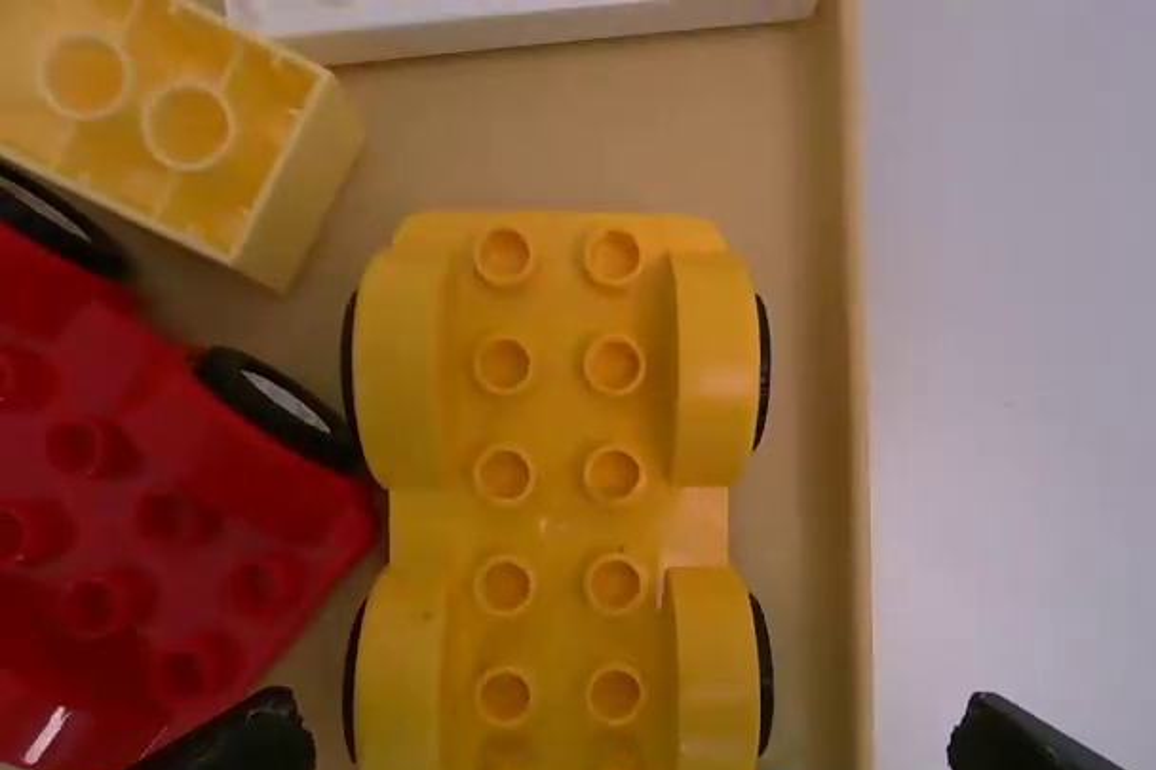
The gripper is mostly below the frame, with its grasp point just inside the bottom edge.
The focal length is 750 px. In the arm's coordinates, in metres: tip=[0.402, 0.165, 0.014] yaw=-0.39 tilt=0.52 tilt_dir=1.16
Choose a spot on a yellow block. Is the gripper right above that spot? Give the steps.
Yellow block: pixel (556, 369)
Going straight down, the gripper lands at: (627, 705)
Gap right in the picture: about -0.010 m
Gap up in the picture: about 0.049 m
Picture right, in the arm's axes = (cos(yaw), sin(yaw)) = (cos(-0.39), sin(-0.39)) = (0.925, -0.380)
Picture up, in the arm's axes = (-sin(yaw), cos(yaw)) = (0.380, 0.925)
Move = gap right * picture right + gap up * picture up = -0.010 * (0.925, -0.380) + 0.049 * (0.380, 0.925) = (0.009, 0.049) m
Goal = tip + move = (0.402, 0.165) + (0.009, 0.049) = (0.411, 0.214) m
Length of the move = sqrt(0.009^2 + 0.049^2) = 0.050 m
Lined up (within 0.02 m)? 0.050 >= 0.02, so no
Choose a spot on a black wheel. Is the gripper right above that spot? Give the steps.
Black wheel: pixel (48, 219)
Going straight down, the gripper lands at: (627, 705)
Gap right in the picture: about -0.083 m
Gap up in the picture: about 0.071 m
Picture right, in the arm's axes = (cos(yaw), sin(yaw)) = (cos(-0.39), sin(-0.39)) = (0.925, -0.380)
Picture up, in the arm's axes = (-sin(yaw), cos(yaw)) = (0.380, 0.925)
Move = gap right * picture right + gap up * picture up = -0.083 * (0.925, -0.380) + 0.071 * (0.380, 0.925) = (-0.050, 0.097) m
Goal = tip + move = (0.402, 0.165) + (-0.050, 0.097) = (0.352, 0.262) m
Length of the move = sqrt((-0.050)^2 + 0.097^2) = 0.109 m
Lined up (within 0.02 m)? 0.109 >= 0.02, so no
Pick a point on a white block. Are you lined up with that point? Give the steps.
White block: pixel (327, 29)
Going straight down, the gripper lands at: (627, 705)
Gap right in the picture: about -0.048 m
Gap up in the picture: about 0.107 m
Picture right, in the arm's axes = (cos(yaw), sin(yaw)) = (cos(-0.39), sin(-0.39)) = (0.925, -0.380)
Picture up, in the arm's axes = (-sin(yaw), cos(yaw)) = (0.380, 0.925)
Move = gap right * picture right + gap up * picture up = -0.048 * (0.925, -0.380) + 0.107 * (0.380, 0.925) = (-0.004, 0.117) m
Goal = tip + move = (0.402, 0.165) + (-0.004, 0.117) = (0.398, 0.282) m
Length of the move = sqrt((-0.004)^2 + 0.117^2) = 0.117 m
Lined up (within 0.02 m)? 0.117 >= 0.02, so no
